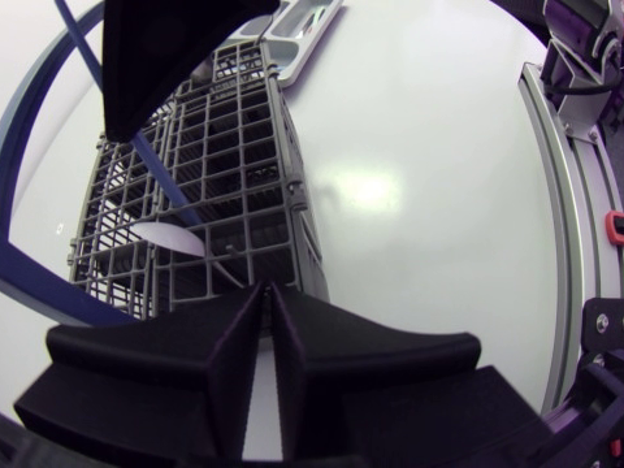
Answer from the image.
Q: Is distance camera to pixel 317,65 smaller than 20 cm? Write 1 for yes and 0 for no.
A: 0
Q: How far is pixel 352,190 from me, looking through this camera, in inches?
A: about 10.3 in
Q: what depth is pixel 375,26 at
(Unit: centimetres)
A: about 36.5 cm
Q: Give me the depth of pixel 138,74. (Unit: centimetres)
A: about 6.4 cm
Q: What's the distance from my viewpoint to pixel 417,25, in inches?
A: about 13.9 in
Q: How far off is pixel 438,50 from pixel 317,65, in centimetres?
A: about 17.4 cm
